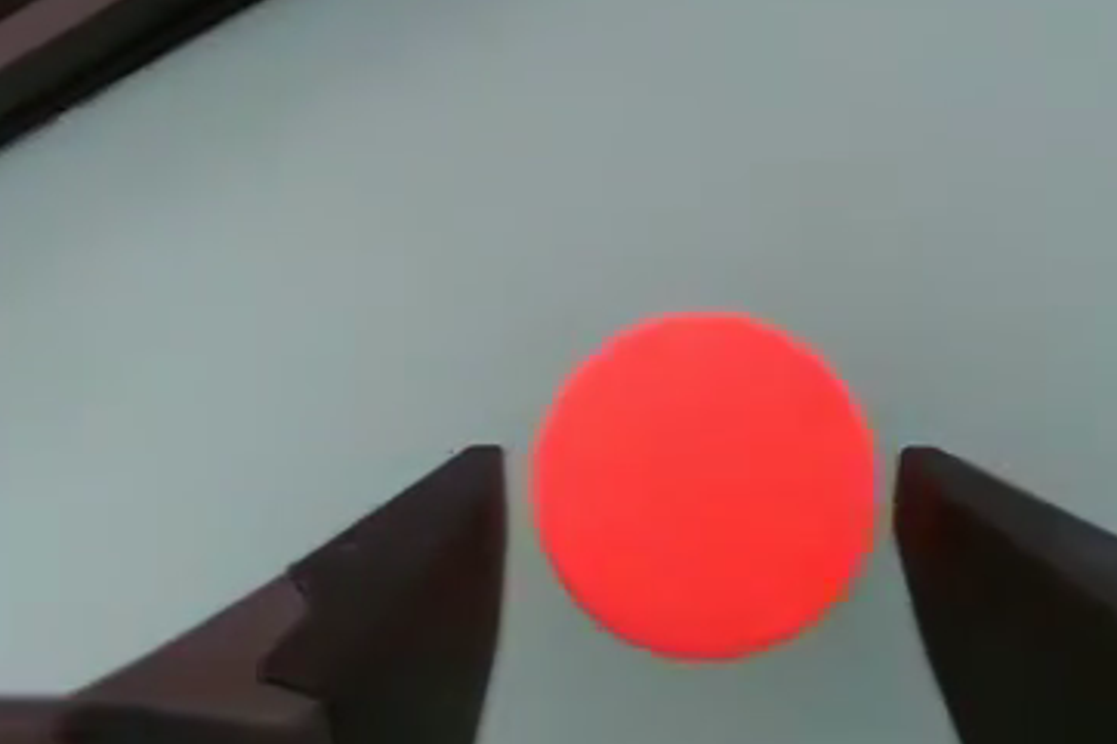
(1) the upright red cylindrical block how wide
Solution: 3.0 cm
